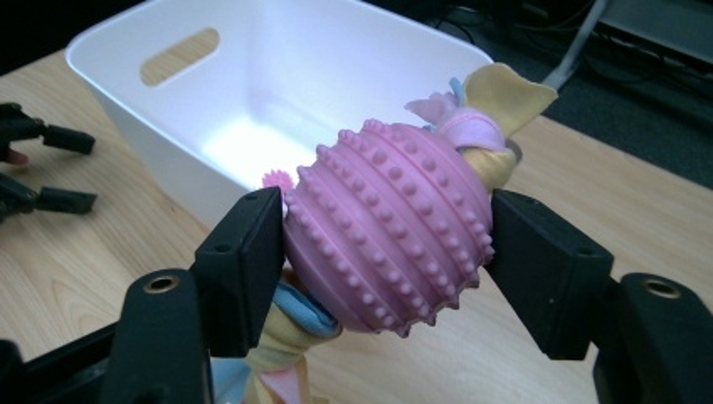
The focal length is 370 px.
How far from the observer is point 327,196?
0.087m

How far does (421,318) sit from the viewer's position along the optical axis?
3.52 inches

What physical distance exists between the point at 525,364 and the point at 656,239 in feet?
0.609

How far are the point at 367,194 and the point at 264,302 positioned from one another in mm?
33

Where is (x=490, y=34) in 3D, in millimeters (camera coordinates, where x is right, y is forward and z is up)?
(615, 1667, 766)

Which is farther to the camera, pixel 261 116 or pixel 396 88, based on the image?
pixel 261 116

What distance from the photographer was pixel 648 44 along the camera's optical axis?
154.7 centimetres

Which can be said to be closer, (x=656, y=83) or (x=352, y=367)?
(x=352, y=367)

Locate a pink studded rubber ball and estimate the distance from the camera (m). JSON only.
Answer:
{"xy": [387, 226], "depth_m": 0.082}

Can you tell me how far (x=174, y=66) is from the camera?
0.474m

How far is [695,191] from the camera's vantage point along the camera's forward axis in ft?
1.214

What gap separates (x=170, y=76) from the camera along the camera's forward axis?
46.2 centimetres

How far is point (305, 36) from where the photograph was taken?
0.339 m

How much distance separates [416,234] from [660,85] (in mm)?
1919

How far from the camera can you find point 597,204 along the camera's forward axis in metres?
0.357

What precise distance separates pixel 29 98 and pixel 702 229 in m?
0.737

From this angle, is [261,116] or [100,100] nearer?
[100,100]

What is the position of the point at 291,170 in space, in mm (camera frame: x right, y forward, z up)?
(-65, 369, 31)
